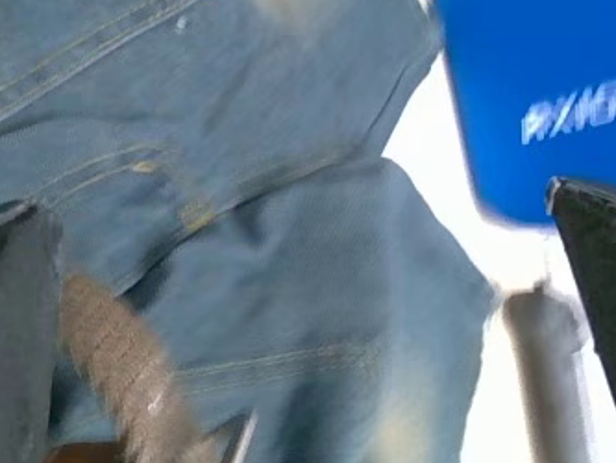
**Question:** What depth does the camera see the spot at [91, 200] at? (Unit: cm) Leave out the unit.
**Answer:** 25.5

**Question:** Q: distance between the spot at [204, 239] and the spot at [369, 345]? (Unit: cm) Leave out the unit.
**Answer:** 10.0

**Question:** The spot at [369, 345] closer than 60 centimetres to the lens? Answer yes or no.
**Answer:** yes

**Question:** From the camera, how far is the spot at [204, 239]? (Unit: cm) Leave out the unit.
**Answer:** 29.5

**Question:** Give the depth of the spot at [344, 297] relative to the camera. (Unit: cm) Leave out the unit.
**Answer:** 34.1

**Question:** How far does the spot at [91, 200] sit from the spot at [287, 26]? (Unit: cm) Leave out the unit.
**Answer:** 16.8

